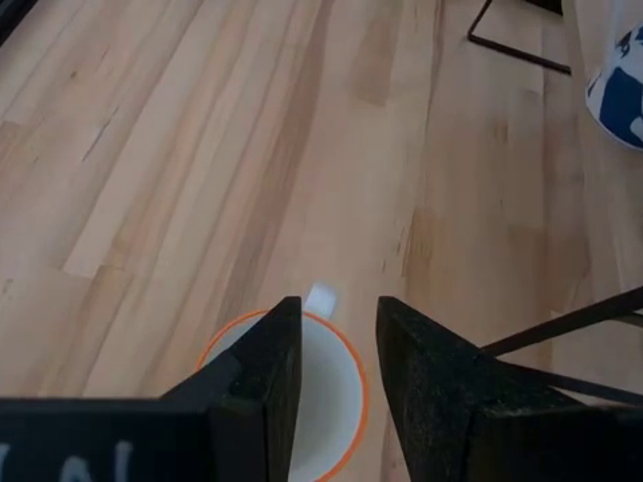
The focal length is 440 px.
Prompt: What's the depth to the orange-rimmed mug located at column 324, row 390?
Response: About 21.7 centimeters from the camera.

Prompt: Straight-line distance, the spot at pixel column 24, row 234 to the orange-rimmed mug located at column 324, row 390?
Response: Close to 24.9 centimeters.

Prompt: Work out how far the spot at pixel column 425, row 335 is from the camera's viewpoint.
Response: Roughly 8.2 centimeters.

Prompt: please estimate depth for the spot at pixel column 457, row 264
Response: Somewhere near 38.9 centimeters.

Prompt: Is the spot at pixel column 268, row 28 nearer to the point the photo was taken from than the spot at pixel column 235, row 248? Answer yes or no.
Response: No.

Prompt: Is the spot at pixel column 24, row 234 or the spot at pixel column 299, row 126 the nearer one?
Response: The spot at pixel column 24, row 234 is closer.

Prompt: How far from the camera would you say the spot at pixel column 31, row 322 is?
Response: The spot at pixel column 31, row 322 sits about 28.4 centimeters away.

